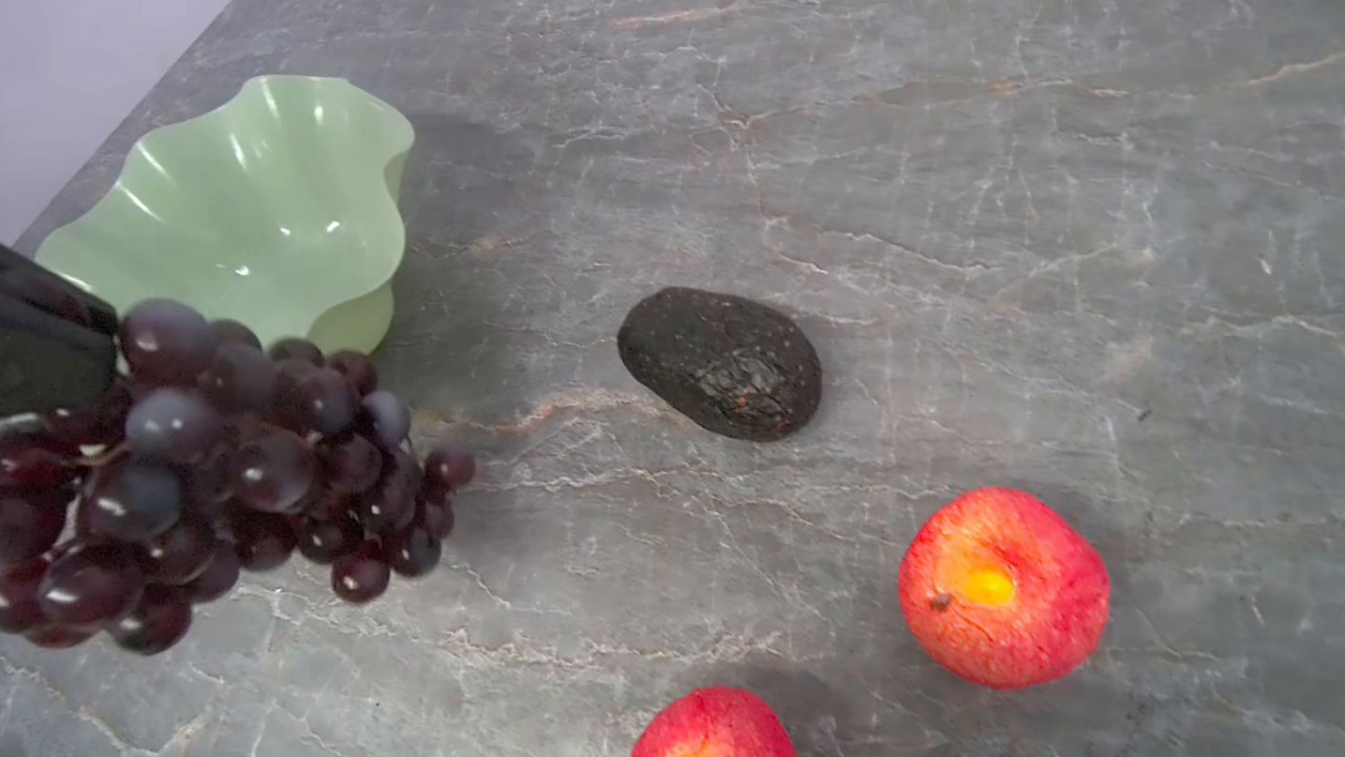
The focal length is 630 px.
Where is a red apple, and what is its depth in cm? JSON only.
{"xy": [999, 580], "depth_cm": 17.7}
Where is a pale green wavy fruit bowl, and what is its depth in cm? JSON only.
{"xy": [249, 220], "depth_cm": 37.6}
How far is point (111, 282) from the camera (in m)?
0.346
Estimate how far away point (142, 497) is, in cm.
14.6
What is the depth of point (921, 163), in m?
0.295
